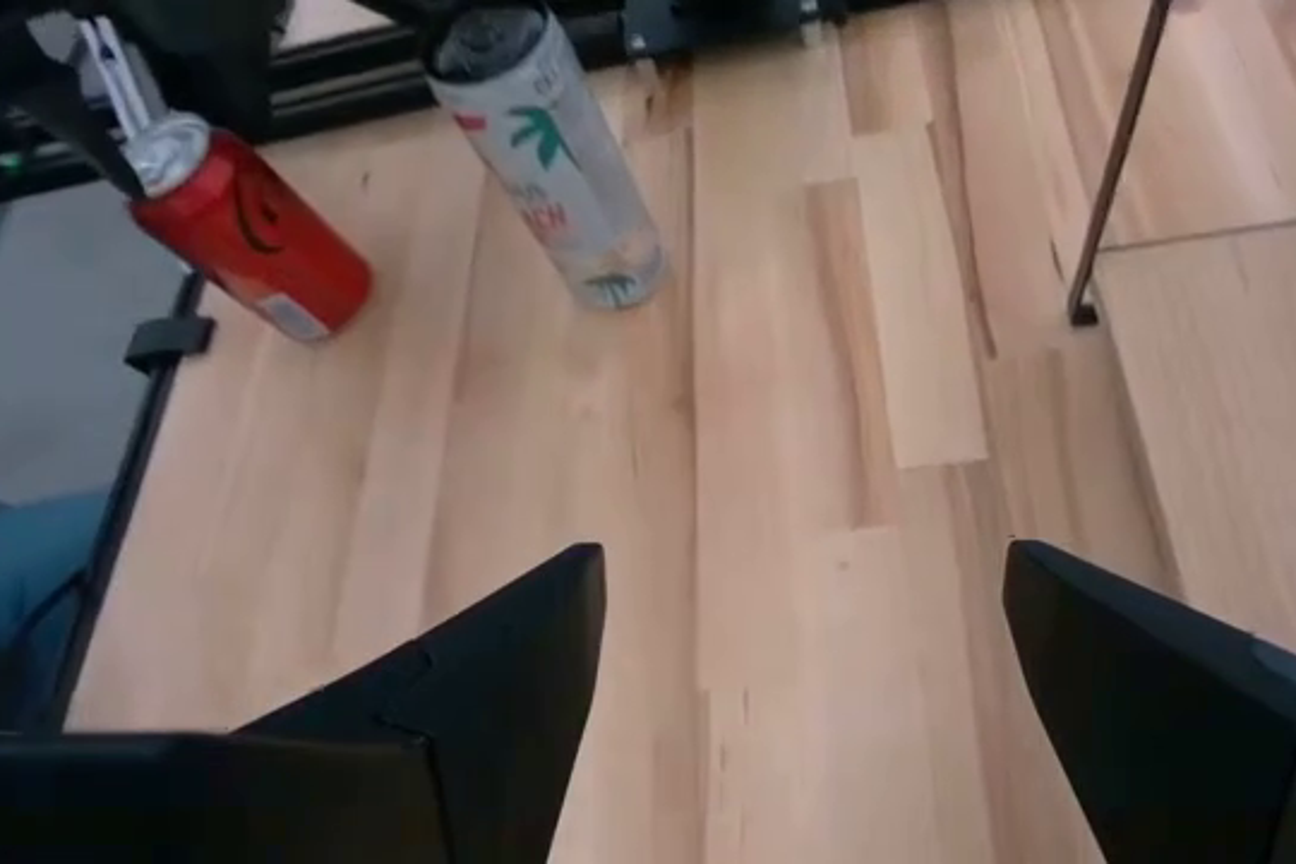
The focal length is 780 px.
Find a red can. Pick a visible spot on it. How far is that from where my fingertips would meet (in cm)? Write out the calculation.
Where the fingertips would meet: at (817, 569), depth ≈ 10.9 cm
Red can: at (222, 212), depth ≈ 38.4 cm
Ahead = object depth - fingertip depth = 38.4 - 10.9 = 27.5 cm
Right of the fingertips ≈ -27.1 cm
Down from the fingertips ≈ -13.1 cm
Total distance = √(ahead² + right² + down²) = √(27.5² + (-27.1)² + (-13.1)²) = 40.8 cm
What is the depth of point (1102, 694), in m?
0.083
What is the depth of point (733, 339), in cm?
40.4
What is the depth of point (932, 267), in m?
0.397
